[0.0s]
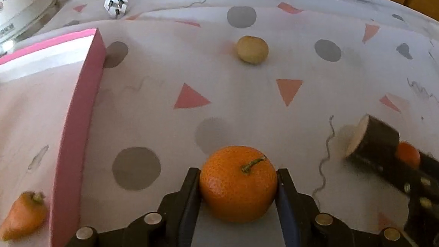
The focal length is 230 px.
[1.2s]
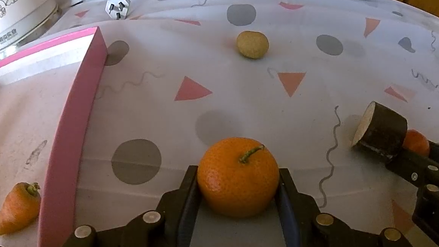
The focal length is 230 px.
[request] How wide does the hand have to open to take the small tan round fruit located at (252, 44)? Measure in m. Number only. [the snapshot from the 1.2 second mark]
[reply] 0.028
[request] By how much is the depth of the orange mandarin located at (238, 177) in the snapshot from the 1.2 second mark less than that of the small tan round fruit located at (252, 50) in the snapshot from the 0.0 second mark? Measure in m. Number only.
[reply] 0.098
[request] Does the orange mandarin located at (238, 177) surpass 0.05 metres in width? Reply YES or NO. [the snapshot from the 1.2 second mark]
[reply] NO
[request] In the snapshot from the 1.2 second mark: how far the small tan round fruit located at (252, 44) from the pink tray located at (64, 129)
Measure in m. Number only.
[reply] 0.153
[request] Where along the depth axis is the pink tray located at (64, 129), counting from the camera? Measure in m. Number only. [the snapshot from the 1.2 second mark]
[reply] 0.101
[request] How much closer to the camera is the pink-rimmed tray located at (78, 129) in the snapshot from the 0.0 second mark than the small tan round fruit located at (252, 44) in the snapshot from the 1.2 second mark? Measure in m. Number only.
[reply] 0.070
